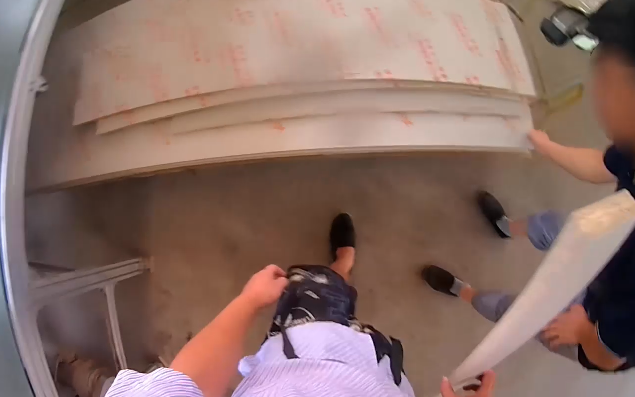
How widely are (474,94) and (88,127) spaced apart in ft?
4.66

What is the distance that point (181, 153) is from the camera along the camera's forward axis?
0.97m

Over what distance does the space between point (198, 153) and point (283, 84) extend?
367 millimetres

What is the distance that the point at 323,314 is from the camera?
0.58 metres

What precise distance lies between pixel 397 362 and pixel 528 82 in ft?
3.38

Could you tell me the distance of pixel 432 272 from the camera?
1245 millimetres

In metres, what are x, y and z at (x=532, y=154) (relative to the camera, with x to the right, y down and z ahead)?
(0.842, -0.187, 0.960)

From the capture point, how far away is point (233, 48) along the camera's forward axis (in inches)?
34.09

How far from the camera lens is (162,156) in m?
0.97

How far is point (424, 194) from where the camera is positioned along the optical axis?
1.17 meters

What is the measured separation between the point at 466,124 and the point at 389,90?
0.29 metres

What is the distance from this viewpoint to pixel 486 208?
121.7 centimetres

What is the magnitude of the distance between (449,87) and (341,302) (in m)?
0.72

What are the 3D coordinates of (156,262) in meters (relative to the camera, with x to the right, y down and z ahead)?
(-0.787, 0.305, 1.313)

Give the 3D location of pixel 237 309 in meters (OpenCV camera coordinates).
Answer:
(-0.137, 0.191, 0.486)

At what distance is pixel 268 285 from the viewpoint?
1.872 feet

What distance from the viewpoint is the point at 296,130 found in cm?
92.5

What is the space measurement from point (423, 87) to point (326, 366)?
0.81m
